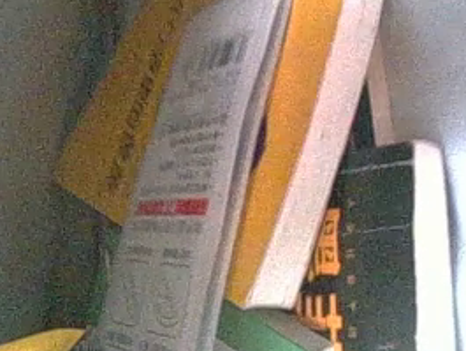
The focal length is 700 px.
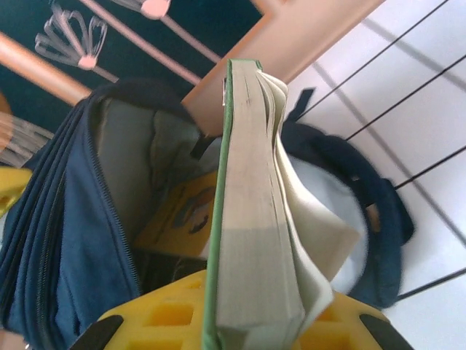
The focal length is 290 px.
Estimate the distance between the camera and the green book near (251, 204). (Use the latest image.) Around 68 mm.
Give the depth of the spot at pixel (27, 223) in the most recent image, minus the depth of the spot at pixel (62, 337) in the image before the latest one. 137 mm.
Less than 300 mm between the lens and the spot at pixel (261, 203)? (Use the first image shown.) Yes.
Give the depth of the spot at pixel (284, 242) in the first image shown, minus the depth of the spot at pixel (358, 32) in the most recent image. -232 mm.
